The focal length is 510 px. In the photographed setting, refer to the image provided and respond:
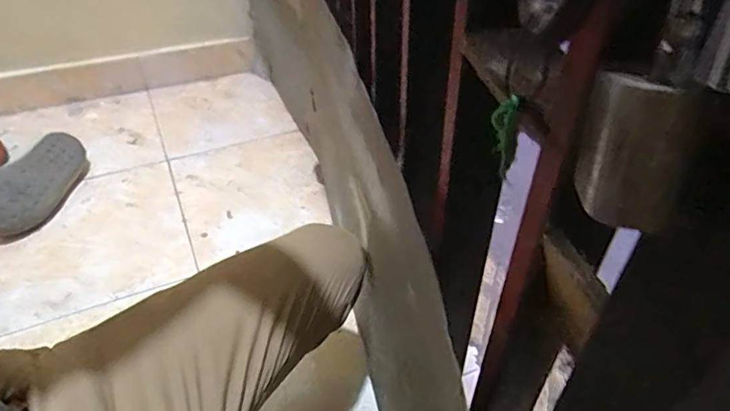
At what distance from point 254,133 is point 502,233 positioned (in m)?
1.157

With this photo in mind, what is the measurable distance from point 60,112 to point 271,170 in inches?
26.33

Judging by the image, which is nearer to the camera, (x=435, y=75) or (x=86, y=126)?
(x=435, y=75)

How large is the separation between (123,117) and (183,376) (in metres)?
1.160

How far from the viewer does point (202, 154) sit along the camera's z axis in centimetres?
129.0

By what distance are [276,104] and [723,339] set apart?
142.0 cm

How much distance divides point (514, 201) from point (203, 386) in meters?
0.368

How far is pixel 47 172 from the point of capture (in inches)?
45.14

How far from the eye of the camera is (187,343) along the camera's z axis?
1.688 feet

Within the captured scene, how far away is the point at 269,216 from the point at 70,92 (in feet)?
2.588

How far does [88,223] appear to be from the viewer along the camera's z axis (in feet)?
3.669

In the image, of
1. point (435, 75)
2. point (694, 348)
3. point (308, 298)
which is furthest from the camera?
point (308, 298)

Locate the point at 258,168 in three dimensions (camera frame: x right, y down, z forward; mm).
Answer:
(-257, -88, 1260)

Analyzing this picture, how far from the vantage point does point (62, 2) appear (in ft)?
4.671

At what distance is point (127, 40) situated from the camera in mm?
1494

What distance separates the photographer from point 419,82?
0.416 metres

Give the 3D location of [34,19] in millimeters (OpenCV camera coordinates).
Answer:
(-866, -488, 1409)

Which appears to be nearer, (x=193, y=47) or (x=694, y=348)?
(x=694, y=348)

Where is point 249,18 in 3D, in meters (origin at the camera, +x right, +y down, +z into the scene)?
(-0.335, -0.545, 1.530)

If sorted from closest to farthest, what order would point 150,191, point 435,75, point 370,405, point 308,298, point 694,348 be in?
point 694,348 → point 435,75 → point 308,298 → point 370,405 → point 150,191

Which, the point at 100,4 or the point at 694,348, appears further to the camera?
the point at 100,4

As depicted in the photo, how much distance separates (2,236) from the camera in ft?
3.525

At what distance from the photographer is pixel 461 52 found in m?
0.242
